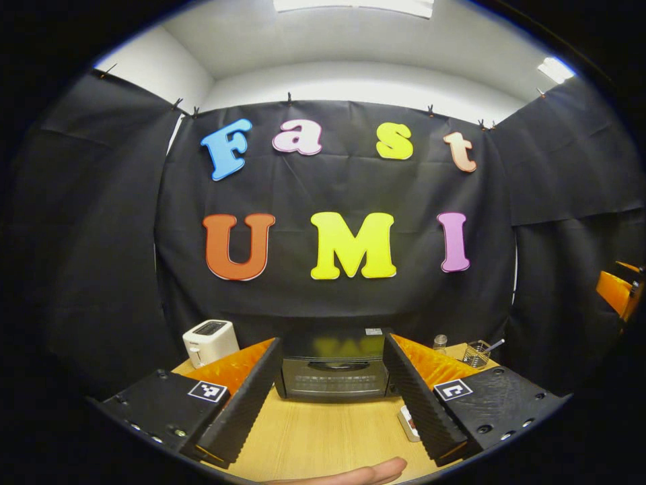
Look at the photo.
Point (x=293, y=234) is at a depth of 818 millimeters.
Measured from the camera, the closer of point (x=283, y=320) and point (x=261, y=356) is point (x=261, y=356).
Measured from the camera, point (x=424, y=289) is 765 millimeters away.
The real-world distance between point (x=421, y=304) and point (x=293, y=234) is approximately 598 millimeters.
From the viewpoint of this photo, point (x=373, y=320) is 755 millimeters away.
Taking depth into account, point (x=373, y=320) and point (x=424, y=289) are 247 millimeters apart.
